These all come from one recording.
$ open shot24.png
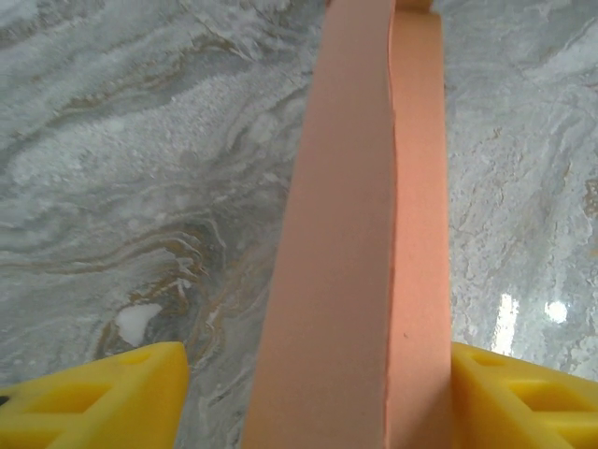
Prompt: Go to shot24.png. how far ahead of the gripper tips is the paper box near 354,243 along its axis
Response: 1.0 cm

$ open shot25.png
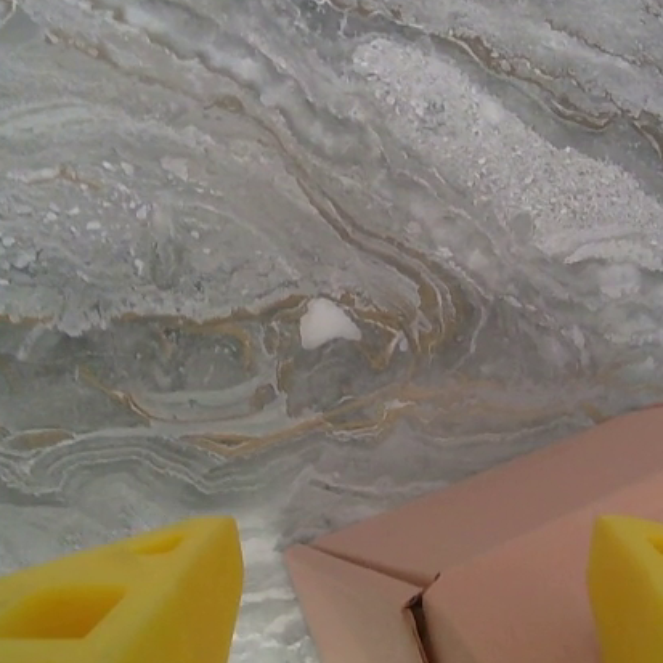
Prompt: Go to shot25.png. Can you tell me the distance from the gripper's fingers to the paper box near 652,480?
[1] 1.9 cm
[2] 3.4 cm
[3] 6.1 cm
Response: 3

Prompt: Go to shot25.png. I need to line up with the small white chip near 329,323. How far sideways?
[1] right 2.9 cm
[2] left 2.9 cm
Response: 2

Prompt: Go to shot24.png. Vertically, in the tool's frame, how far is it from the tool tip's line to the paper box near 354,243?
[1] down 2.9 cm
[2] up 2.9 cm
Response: 2

